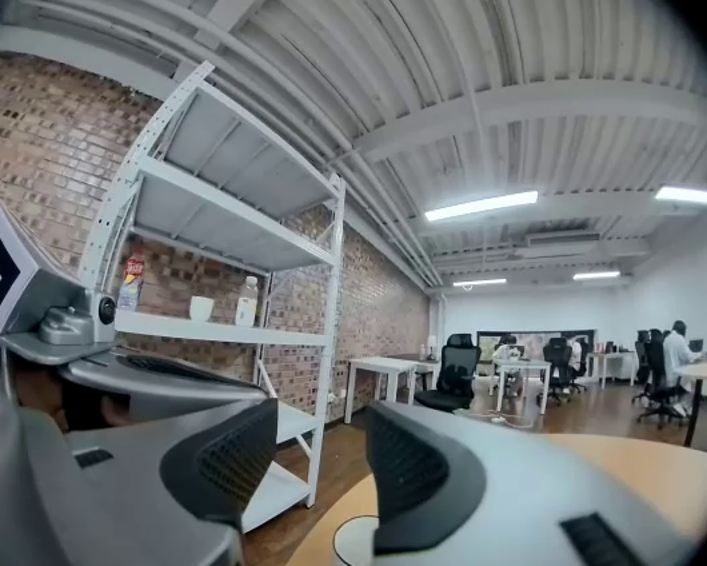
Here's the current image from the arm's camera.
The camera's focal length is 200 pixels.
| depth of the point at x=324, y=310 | 1.81m |
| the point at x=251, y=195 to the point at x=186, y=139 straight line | 0.50m |
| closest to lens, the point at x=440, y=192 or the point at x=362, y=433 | the point at x=362, y=433 |
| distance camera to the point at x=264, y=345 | 1.24m |
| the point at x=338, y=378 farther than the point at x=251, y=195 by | 0.79m |
